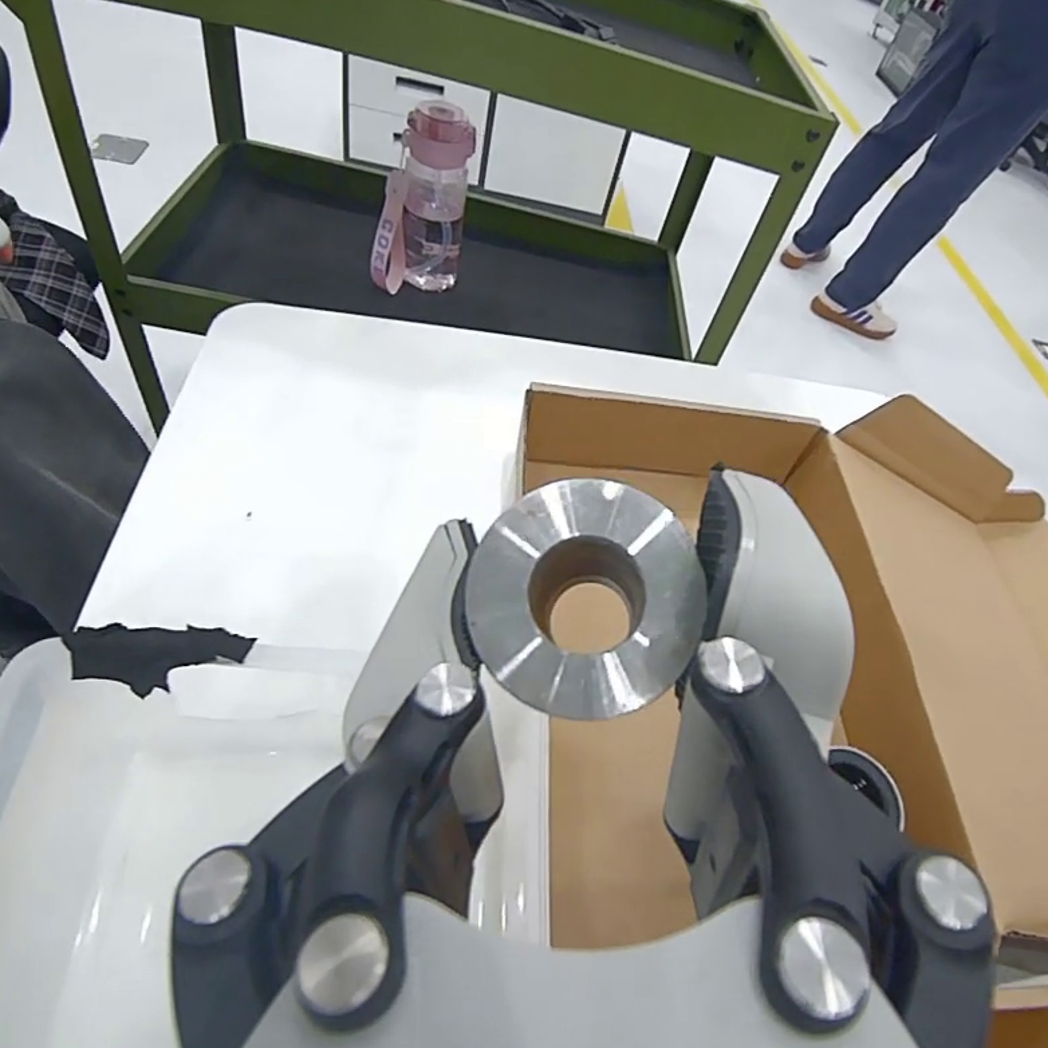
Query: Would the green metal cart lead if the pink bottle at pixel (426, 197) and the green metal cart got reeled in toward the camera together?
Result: Yes
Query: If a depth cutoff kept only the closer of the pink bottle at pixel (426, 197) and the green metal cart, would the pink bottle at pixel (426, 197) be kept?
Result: No
